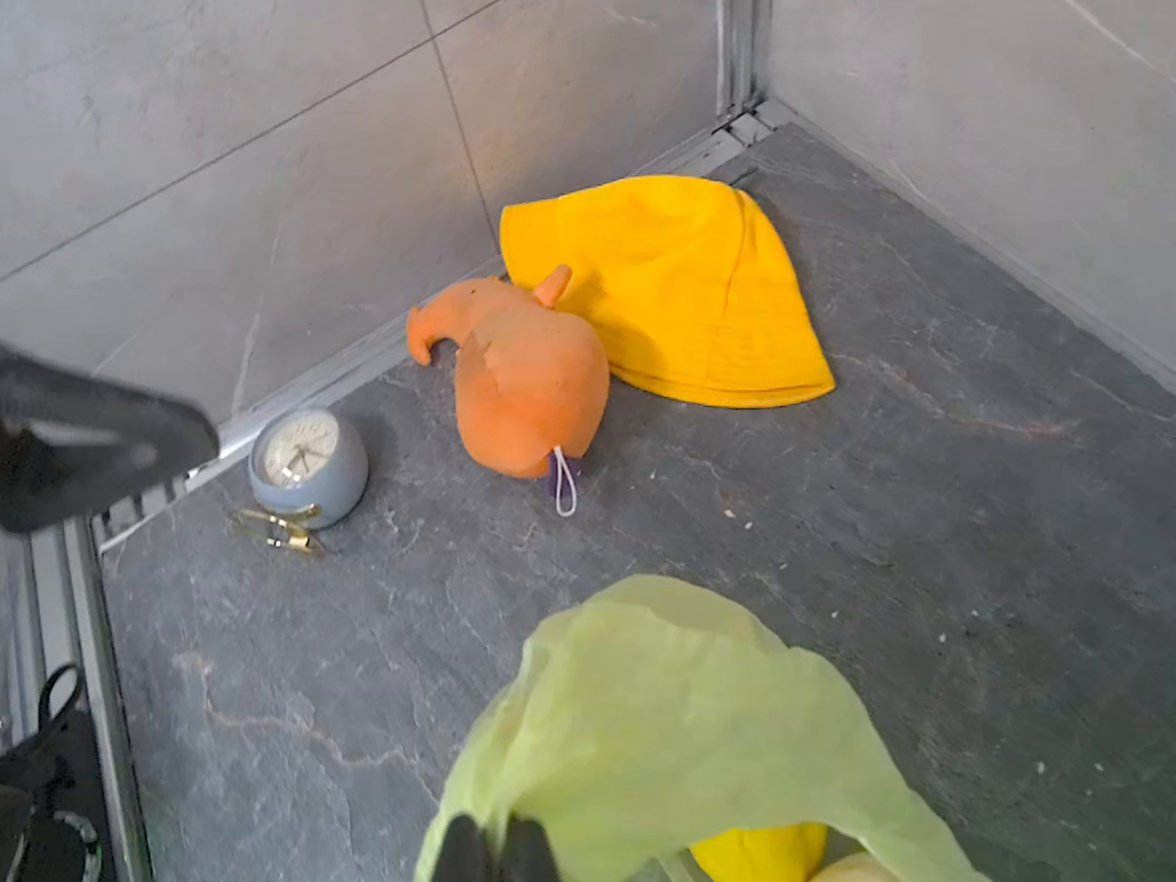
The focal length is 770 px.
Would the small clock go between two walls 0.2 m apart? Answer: Yes.
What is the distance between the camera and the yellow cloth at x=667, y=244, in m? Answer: 0.614
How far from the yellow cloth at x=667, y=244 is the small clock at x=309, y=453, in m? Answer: 0.316
